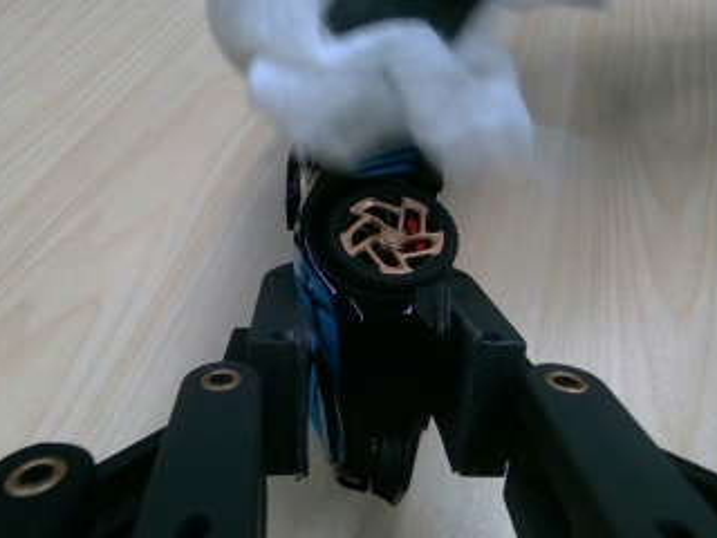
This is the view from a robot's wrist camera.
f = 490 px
Say the depth of the point at <278, 97>. Answer in a sentence.

The distance between the lens and the point at <278, 97> is 3.1 inches.

Tell me the distance from the viewpoint to the point at <476, 252>. Answer in a sentence.

The distance between the camera and the point at <476, 252> comes out to 6.3 inches.

Tell me the distance from the viewpoint to the point at <164, 110>. Answer in a sentence.

Relative to the camera, the point at <164, 110> sits at a depth of 8.0 inches.

Find the distance between the crumpled white wipe at pixel <395, 84> and the camera. Answer in a sentence.

The picture puts the crumpled white wipe at pixel <395, 84> at a depth of 3.1 inches.

Give me the depth of the point at <688, 126>. Answer in a sentence.

Seen from the camera, the point at <688, 126> lies at a depth of 7.8 inches.

The point at <97, 113> and the point at <252, 209>: which of them is farther from the lens? Answer in a sentence.

Comparing the point at <97, 113> with the point at <252, 209>, the object at greater depth is the point at <97, 113>.

In this picture, how far from the camera is the point at <171, 312>? Answer in a sentence.

The point at <171, 312> lies at roughly 5.7 inches from the camera.

Distance between the crumpled white wipe at pixel <395, 84> and the point at <252, 209> please
Answer in a sentence.

Measured point to point, the crumpled white wipe at pixel <395, 84> and the point at <252, 209> are 4.0 inches apart.

